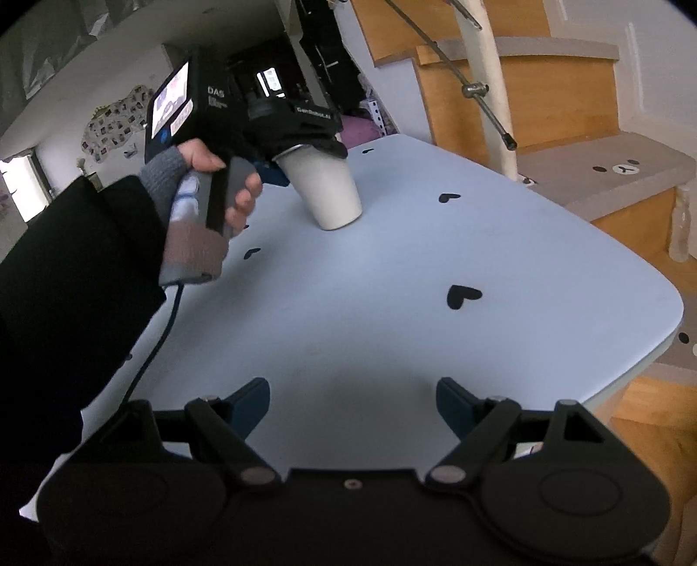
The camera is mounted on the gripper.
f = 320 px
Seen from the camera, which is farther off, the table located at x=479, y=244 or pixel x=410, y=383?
the table located at x=479, y=244
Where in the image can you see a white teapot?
I'd need a view that shows the white teapot, and this one doesn't.
